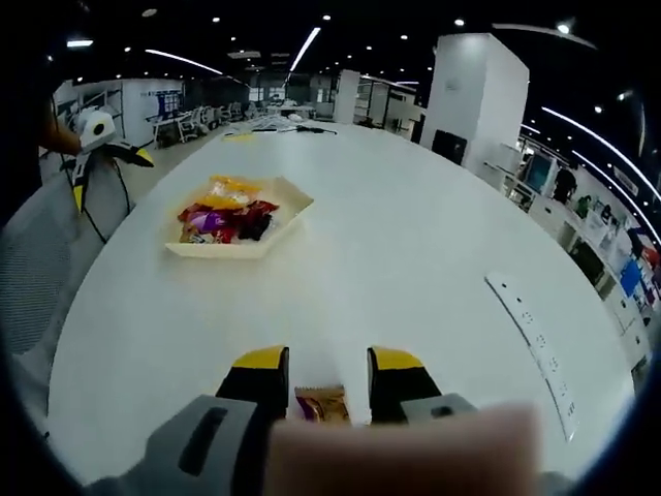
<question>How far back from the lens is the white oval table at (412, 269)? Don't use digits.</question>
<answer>twenty-five centimetres</answer>
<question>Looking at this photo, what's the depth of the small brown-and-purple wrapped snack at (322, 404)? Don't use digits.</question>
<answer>eleven centimetres</answer>
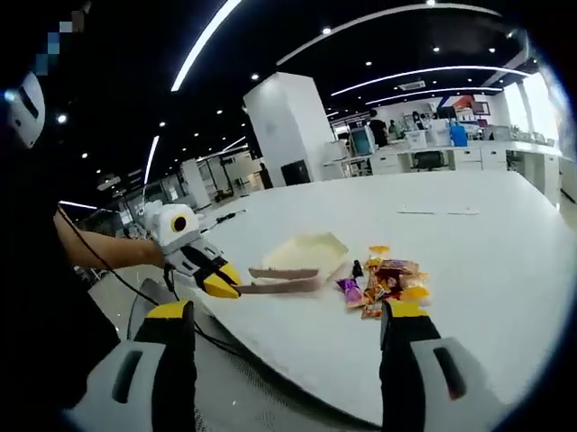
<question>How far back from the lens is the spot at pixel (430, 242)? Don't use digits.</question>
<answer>thirty-five centimetres</answer>
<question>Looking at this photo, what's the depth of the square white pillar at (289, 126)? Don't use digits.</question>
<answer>two hundred eighty-nine centimetres</answer>
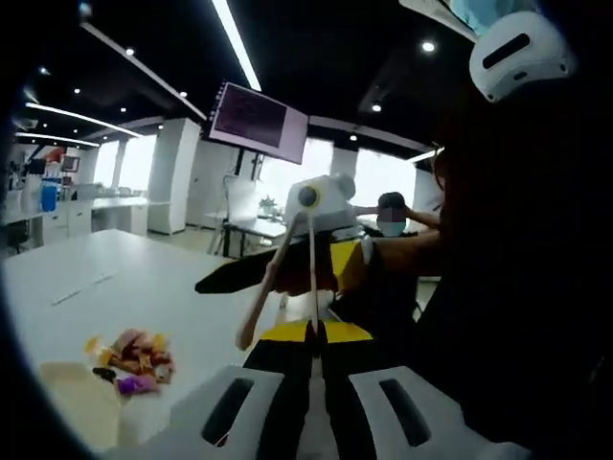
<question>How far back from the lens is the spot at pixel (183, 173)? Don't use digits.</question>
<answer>three hundred seventy centimetres</answer>
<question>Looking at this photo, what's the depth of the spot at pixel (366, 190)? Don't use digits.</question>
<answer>four hundred eighty centimetres</answer>
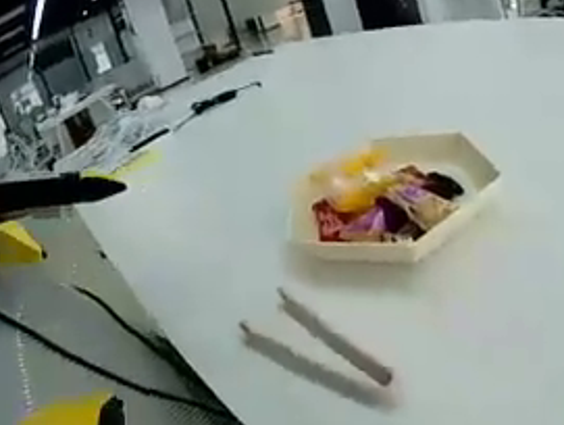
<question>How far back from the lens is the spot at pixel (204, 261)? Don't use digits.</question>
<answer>forty-seven centimetres</answer>
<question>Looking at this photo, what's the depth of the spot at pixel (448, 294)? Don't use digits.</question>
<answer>thirty centimetres</answer>
